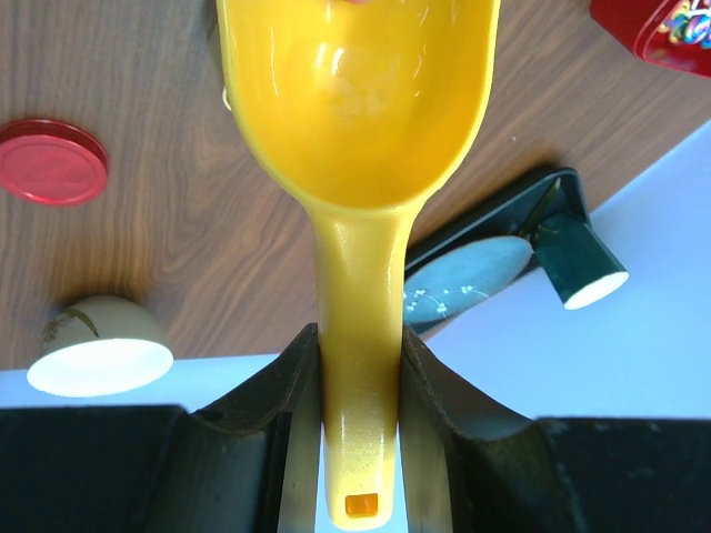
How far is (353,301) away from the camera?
11.1 centimetres

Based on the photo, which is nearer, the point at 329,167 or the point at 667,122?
the point at 329,167

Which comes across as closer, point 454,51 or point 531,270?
point 454,51

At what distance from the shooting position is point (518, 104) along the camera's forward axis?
0.389 metres

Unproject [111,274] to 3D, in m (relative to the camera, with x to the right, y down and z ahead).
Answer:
(-0.230, 0.001, 0.395)

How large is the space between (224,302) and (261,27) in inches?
17.08

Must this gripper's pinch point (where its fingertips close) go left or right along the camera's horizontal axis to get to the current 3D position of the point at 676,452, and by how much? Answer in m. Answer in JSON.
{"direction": "right", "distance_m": 0.024}

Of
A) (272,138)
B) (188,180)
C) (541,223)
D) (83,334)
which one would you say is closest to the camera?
(272,138)

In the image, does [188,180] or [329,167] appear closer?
[329,167]

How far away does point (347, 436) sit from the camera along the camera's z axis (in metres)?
0.120

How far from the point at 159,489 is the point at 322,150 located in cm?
9.1

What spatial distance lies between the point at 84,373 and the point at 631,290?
0.648 metres

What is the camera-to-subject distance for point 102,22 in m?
0.229

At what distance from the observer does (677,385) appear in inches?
20.99

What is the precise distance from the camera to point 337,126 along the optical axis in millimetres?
113

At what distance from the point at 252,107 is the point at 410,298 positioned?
53.9 cm

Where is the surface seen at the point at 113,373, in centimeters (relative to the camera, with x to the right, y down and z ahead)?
(-23.9, 9.6, 41.4)

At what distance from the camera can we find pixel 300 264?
0.487m

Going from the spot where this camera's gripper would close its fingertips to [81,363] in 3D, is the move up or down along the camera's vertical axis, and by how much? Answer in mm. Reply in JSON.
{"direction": "down", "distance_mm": 62}

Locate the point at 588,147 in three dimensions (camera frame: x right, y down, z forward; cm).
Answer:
(24.9, -14.1, 48.3)

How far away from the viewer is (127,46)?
9.53 inches

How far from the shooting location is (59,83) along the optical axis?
24.7 centimetres

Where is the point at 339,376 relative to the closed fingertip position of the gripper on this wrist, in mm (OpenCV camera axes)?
(-5, 10, -33)

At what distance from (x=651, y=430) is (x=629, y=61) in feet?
1.518

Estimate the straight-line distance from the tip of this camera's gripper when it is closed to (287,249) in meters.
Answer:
0.317

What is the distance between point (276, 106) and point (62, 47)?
0.678 ft

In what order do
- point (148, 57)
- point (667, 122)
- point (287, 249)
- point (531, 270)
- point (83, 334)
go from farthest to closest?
point (531, 270)
point (667, 122)
point (287, 249)
point (83, 334)
point (148, 57)
